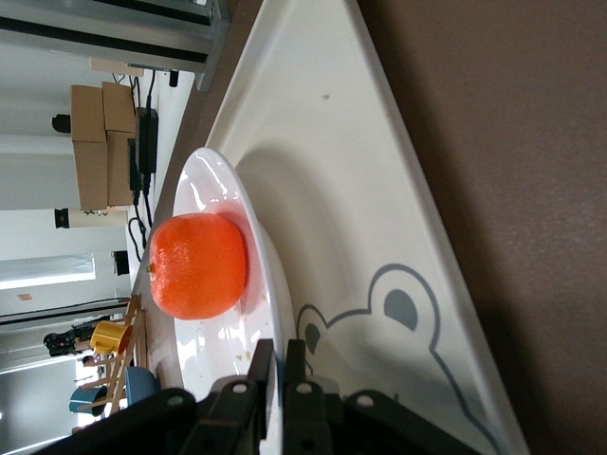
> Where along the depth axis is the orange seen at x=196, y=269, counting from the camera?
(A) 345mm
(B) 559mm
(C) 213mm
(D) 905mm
(C)
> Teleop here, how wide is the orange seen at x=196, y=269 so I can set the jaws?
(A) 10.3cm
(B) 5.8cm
(B)
